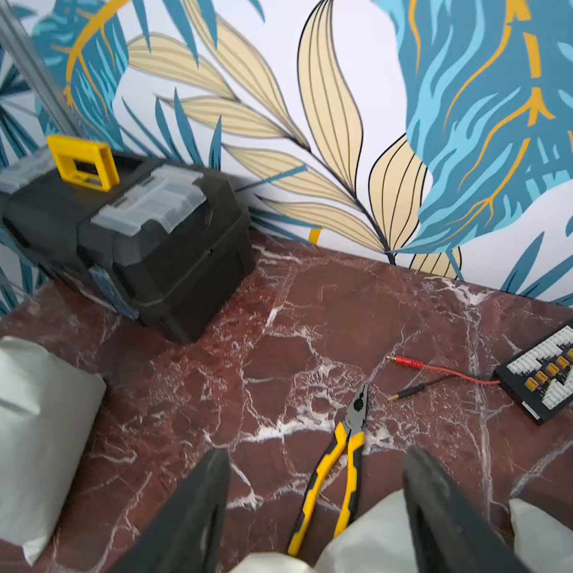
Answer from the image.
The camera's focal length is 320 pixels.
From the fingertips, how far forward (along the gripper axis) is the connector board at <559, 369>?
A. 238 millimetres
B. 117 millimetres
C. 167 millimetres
A
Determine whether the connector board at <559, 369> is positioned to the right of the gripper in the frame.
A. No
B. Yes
B
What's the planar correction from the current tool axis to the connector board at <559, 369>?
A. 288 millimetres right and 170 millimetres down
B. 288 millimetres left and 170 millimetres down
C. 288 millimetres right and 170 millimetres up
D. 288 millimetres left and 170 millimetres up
A
